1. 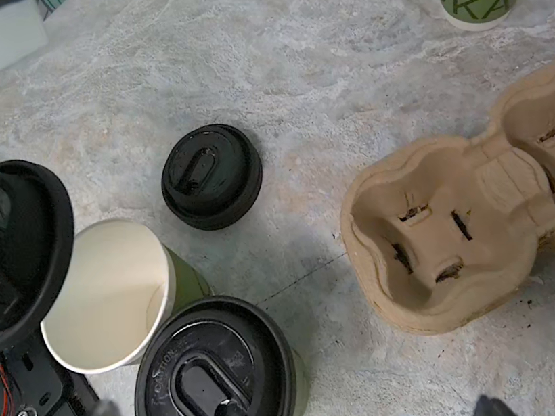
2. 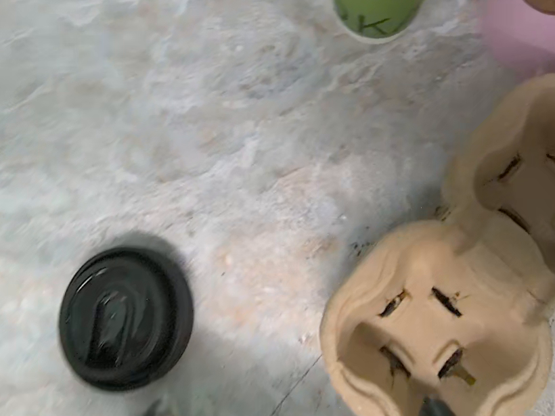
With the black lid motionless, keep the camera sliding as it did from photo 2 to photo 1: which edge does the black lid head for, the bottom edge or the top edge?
the top edge
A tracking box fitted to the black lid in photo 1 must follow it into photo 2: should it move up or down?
down
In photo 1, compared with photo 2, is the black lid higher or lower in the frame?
higher
